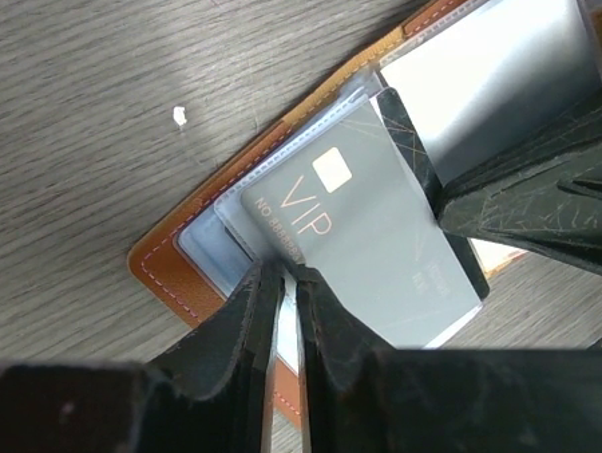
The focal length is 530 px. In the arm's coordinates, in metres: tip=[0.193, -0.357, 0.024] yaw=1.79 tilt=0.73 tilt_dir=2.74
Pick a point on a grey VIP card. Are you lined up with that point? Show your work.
Grey VIP card: at (340, 209)
Spot straight below the gripper: (266, 263)
Gap right in the picture ≈ 0.018 m
Gap up in the picture ≈ 0.017 m
Picture right, in the arm's axes = (cos(yaw), sin(yaw)) = (cos(1.79), sin(1.79)) = (-0.217, 0.976)
Picture up, in the arm's axes = (-sin(yaw), cos(yaw)) = (-0.976, -0.217)
Move = gap right · picture right + gap up · picture up = 0.018 · (-0.217, 0.976) + 0.017 · (-0.976, -0.217) = (-0.020, 0.014) m
Goal = tip + move = (0.193, -0.357) + (-0.020, 0.014) = (0.173, -0.343) m
Distance to move = √((-0.020)² + 0.014²) = 0.024 m
Lined up (within 0.02 m)? 0.024 ≥ 0.02, so no
